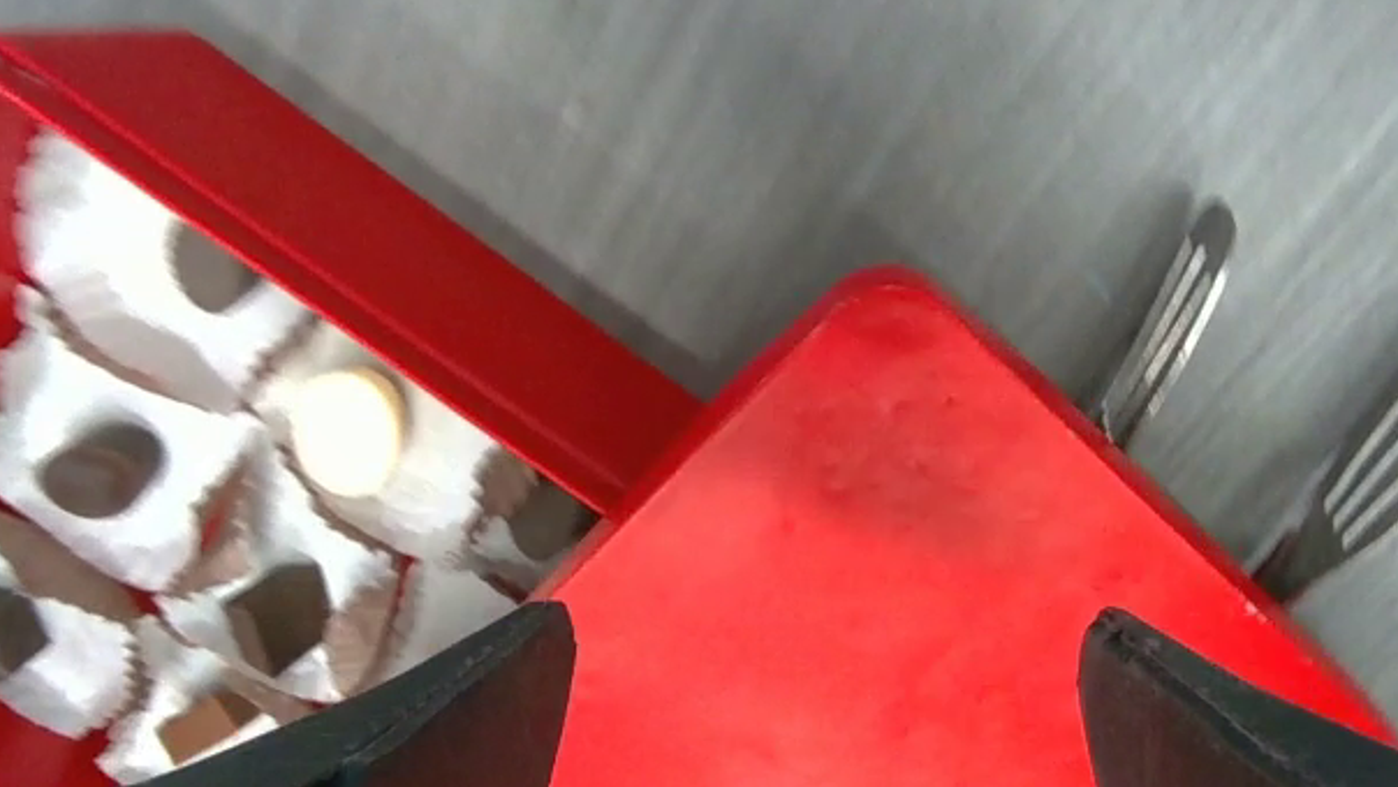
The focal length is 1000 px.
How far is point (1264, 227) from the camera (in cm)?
22.6
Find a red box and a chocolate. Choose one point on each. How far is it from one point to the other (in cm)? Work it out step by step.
Red box: at (137, 91), depth ~ 21.9 cm
Chocolate: at (102, 471), depth ~ 29.1 cm
Gap in the image plane ~ 10.2 cm
Depth gap = 29.1 - 21.9 = 7.2 cm
Total distance = sqrt(gap in the image plane**2 + depth gap**2) = sqrt(10.2**2 + 7.2**2) = 12.5 cm
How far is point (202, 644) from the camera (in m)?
0.31
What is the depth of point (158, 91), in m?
0.22
